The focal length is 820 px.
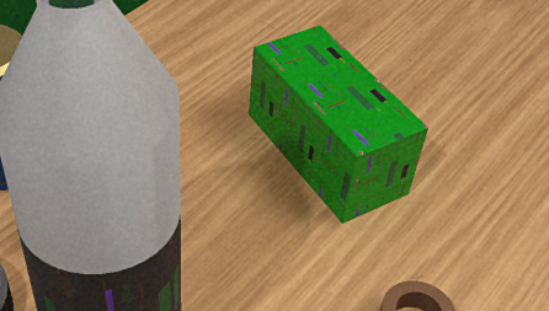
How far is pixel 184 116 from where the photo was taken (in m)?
0.720

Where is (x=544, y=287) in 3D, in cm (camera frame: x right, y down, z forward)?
(20.1, 9.8, 61.9)

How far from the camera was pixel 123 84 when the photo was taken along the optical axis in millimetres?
349

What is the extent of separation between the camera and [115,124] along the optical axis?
1.149 ft

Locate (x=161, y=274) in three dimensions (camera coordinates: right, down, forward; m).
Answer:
(-0.061, 0.064, 0.436)

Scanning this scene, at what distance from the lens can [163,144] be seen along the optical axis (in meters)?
0.371

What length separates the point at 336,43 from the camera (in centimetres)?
68.4

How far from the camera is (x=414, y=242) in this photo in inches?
25.16

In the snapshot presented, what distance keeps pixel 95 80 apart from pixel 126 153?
3.5 centimetres

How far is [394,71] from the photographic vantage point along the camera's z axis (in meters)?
0.785

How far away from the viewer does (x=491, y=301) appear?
60.5cm

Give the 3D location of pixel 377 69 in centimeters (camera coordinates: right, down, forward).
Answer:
(9.7, -8.2, 78.6)

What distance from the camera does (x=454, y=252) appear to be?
0.635 m
